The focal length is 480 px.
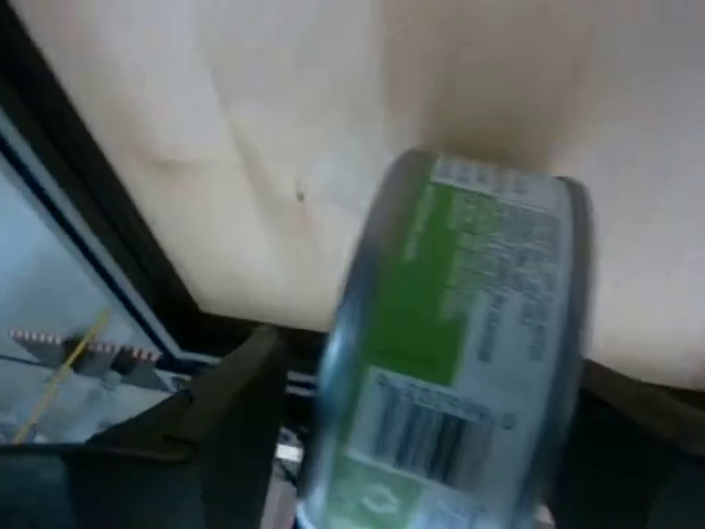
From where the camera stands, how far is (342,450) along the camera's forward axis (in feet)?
0.227

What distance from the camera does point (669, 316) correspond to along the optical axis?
0.134 m

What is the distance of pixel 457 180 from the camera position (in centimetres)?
8.2

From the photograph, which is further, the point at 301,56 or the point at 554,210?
the point at 301,56

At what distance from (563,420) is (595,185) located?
0.065 meters

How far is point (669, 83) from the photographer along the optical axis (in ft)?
0.296

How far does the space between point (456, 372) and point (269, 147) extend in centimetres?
8.6

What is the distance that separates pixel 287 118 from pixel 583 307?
0.273 ft

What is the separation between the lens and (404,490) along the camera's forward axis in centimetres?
6.8

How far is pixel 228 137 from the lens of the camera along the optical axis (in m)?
0.131

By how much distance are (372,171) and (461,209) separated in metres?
0.052

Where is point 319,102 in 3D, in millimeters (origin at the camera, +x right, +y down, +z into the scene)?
(-8, -39, 114)

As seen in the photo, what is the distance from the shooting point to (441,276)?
0.072 meters

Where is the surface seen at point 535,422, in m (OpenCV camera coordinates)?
(0.025, 0.022, 0.066)

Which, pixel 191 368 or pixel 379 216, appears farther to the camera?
pixel 191 368

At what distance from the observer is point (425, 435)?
0.219 feet

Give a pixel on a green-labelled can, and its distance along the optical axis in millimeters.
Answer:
(463, 353), 68 millimeters

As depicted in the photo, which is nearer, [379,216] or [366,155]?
[379,216]
